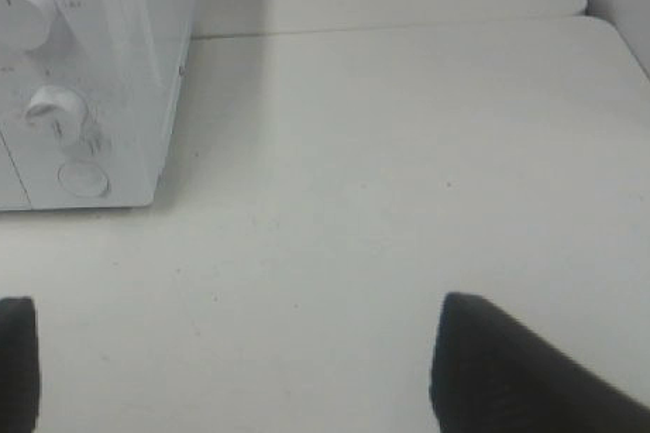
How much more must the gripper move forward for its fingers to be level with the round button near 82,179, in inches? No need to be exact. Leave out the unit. 14
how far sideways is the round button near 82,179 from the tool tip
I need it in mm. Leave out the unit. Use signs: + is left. +101
